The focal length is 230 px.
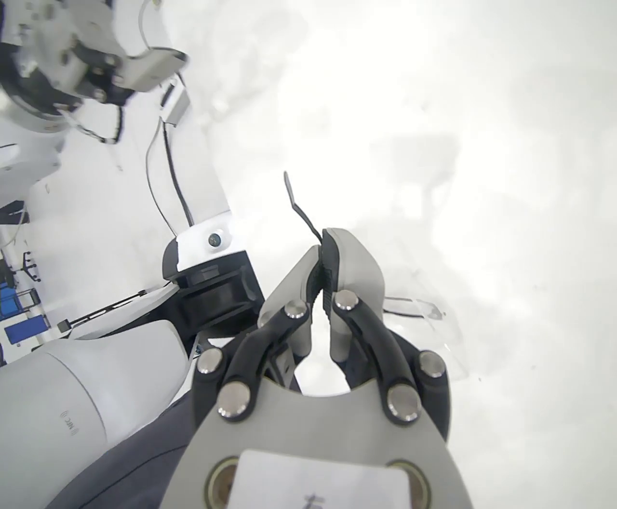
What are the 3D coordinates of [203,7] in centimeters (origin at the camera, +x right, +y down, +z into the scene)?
(-13.6, -26.9, 23.2)

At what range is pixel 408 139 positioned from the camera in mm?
189

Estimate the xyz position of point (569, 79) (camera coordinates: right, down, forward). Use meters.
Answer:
(0.160, -0.110, 0.138)

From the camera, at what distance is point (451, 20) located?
0.155 meters

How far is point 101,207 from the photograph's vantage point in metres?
1.818

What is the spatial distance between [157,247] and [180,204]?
1.516ft

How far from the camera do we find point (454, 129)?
17.4cm

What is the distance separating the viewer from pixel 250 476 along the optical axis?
0.160ft

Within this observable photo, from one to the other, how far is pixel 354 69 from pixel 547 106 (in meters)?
0.142

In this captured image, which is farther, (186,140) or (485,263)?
(186,140)

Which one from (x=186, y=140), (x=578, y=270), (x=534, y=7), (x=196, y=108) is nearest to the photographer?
(x=534, y=7)

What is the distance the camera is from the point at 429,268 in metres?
0.209

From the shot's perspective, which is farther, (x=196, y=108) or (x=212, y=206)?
(x=212, y=206)

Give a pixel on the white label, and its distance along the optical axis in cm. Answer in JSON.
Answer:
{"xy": [318, 484], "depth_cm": 4.8}

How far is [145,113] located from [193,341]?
1447mm

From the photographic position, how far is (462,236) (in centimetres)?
19.1

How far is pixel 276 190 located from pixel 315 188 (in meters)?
0.048

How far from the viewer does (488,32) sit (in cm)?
14.9
